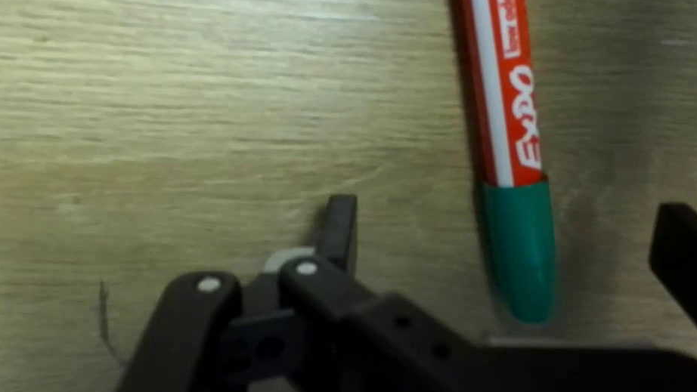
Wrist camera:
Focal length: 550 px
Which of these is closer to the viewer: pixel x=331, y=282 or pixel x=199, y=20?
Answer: pixel x=331, y=282
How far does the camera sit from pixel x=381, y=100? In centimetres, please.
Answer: around 16.6 cm
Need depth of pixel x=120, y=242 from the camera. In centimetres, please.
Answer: around 16.3 cm
